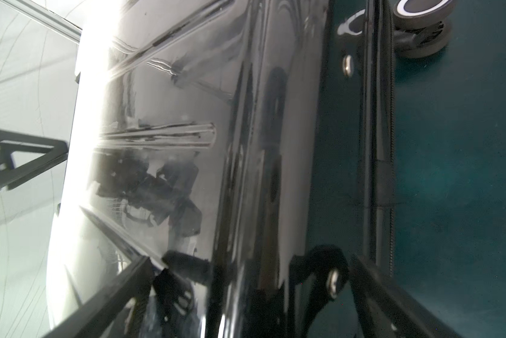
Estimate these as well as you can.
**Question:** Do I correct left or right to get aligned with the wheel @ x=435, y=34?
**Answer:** Right, that's it.

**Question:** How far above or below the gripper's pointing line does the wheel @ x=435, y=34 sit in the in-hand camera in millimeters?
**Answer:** 99 millimeters up in the wrist view.

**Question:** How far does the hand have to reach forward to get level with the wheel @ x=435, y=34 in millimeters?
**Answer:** 203 millimeters more.

